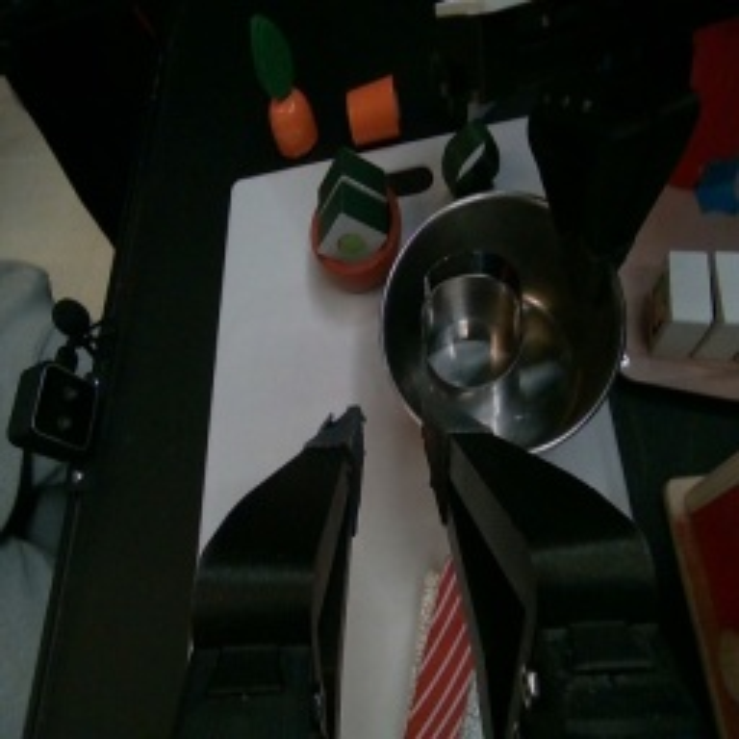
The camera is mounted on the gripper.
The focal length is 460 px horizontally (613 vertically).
- What's the depth to point column 82, row 445? Answer in centimeters. Roughly is fine.
- Roughly 36 cm from the viewpoint.
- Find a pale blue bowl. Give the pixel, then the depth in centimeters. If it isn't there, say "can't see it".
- can't see it
- How far away from the viewer does the metal bowl near column 515, row 318 sit? Answer in centimeters. Roughly is fine. If it isn't there, say "can't see it".
- The metal bowl near column 515, row 318 sits about 29 cm away.
